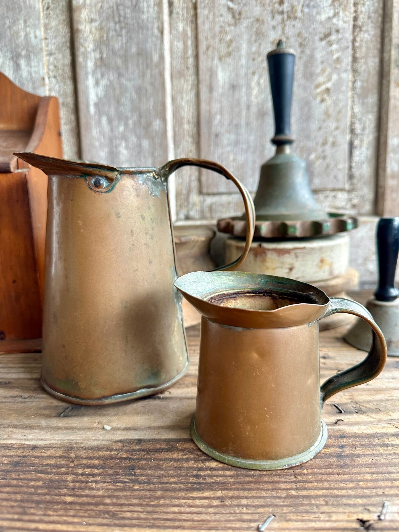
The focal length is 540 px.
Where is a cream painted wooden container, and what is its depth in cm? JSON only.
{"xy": [294, 257], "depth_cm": 57.2}
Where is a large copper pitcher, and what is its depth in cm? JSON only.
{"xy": [113, 281], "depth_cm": 42.2}
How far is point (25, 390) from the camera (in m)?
0.466
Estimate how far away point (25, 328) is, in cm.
54.6
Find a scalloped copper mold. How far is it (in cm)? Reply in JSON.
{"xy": [290, 227], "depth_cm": 55.3}
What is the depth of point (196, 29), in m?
0.701
